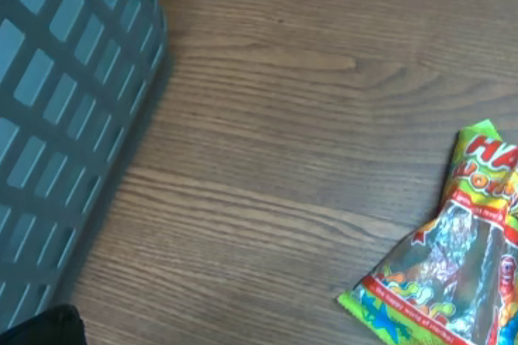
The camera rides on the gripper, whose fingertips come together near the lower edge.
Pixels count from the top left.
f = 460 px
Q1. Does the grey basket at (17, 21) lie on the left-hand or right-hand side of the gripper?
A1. For alignment with the grey basket at (17, 21), the direction of travel is left.

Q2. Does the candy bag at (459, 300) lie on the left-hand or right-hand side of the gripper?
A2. For alignment with the candy bag at (459, 300), the direction of travel is right.

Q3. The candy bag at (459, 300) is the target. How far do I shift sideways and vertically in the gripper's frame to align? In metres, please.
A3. To center the candy bag at (459, 300) on the tool axis, the gripper moves 0.082 m right and 0.113 m down.

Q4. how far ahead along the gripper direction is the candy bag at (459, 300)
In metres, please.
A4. In the gripper's forward direction, the gap from the tips to the candy bag at (459, 300) measures 0.136 m.

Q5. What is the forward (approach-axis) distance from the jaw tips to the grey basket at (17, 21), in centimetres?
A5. Along where the gripper points, the separation between its tips and the grey basket at (17, 21) is 13.4 cm.

